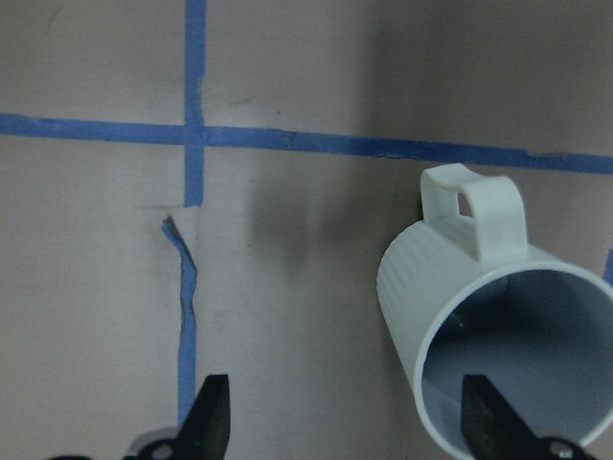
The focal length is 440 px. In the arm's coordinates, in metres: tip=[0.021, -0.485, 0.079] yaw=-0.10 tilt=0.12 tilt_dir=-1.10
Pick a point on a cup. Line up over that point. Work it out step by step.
Cup: at (492, 323)
Where the gripper would land: (321, 298)
Offset right in the image ≈ 0.097 m
Offset up in the image ≈ -0.016 m
Image right, in the arm's axes = (cos(yaw), sin(yaw)) = (cos(-0.10), sin(-0.10)) = (0.995, -0.100)
Image up, in the arm's axes = (-sin(yaw), cos(yaw)) = (0.100, 0.995)
Move = offset right · image right + offset up · image up = 0.097 · (0.995, -0.100) + (-0.016) · (0.100, 0.995) = (0.095, -0.026) m
Target = tip + move = (0.021, -0.485) + (0.095, -0.026) = (0.116, -0.511) m
Length of the move = √(0.095² + (-0.026)²) = 0.098 m
Lined up before the move (within 0.02 m)? 0.098 ≥ 0.02, so no
